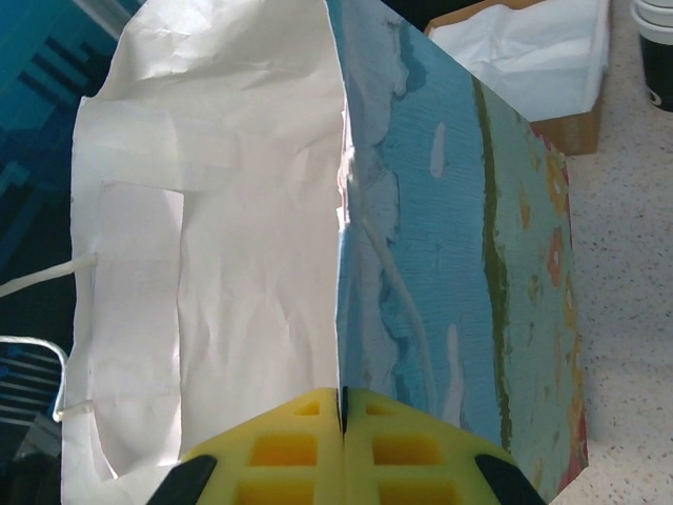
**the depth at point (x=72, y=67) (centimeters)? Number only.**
76.9

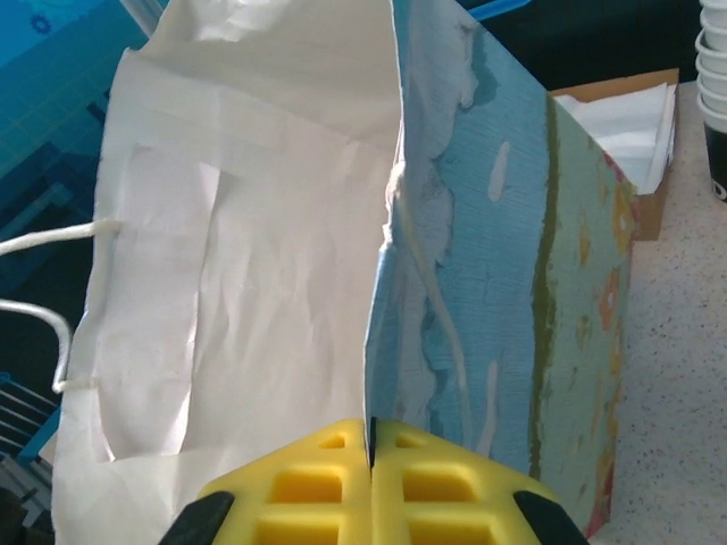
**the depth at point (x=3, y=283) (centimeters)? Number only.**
69.1

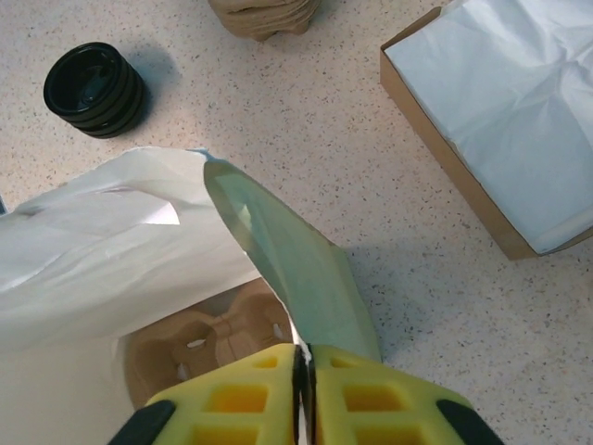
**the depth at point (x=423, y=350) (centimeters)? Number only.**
31.5

